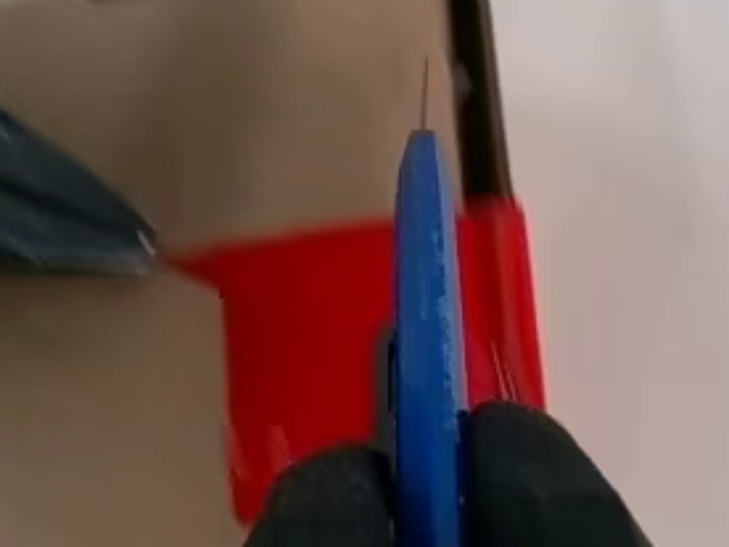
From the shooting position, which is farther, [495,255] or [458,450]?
[495,255]

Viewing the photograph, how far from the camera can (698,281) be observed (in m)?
0.216

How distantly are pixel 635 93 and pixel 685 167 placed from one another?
2.1cm

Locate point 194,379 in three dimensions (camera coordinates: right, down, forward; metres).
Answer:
(-0.025, 0.015, 0.150)

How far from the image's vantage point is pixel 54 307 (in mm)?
157

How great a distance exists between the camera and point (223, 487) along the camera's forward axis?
145 mm

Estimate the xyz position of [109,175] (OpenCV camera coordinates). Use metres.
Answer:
(-0.040, -0.015, 0.167)

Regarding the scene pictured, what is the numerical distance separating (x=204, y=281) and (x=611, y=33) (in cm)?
12.7

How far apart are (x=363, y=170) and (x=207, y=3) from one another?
0.134 feet

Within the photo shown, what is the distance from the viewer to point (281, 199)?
0.521 ft

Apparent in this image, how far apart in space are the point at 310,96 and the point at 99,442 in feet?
0.202

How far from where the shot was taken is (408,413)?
0.266ft

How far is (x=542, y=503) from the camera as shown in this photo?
0.070m

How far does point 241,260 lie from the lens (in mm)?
155

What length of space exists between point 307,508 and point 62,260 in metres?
0.086

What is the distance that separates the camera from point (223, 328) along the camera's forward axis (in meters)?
0.152

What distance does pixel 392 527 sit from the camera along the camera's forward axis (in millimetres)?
72

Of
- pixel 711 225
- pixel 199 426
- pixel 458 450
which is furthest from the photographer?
pixel 711 225

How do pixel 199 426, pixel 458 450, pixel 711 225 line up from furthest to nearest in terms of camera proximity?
pixel 711 225, pixel 199 426, pixel 458 450

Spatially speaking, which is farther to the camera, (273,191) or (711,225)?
(711,225)

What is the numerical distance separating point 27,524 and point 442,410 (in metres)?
0.089

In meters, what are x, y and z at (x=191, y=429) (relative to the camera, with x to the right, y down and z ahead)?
(-0.025, 0.022, 0.148)
